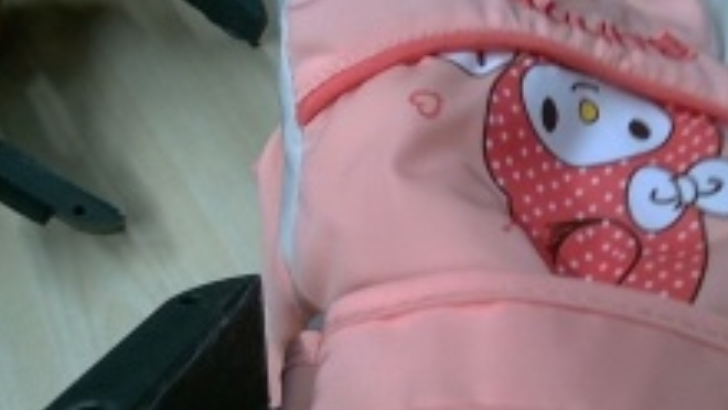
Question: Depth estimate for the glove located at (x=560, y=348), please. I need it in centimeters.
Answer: 7.3 cm, roughly.

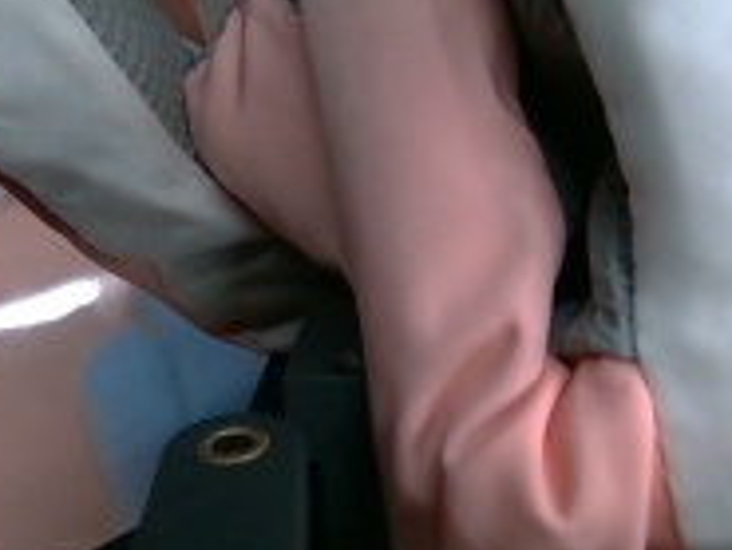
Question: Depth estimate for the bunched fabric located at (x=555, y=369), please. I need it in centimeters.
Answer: 7.2 cm, roughly.

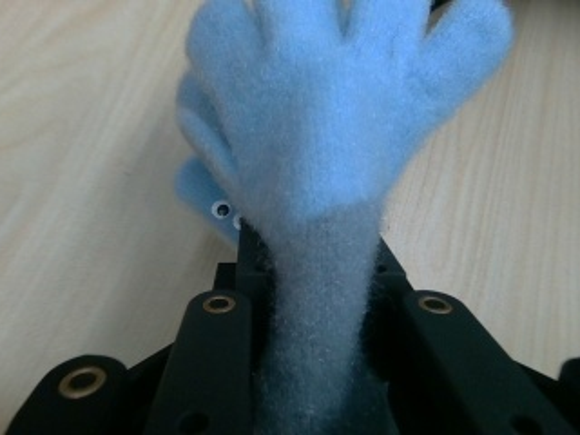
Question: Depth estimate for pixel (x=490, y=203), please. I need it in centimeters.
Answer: 18.6 cm, roughly.

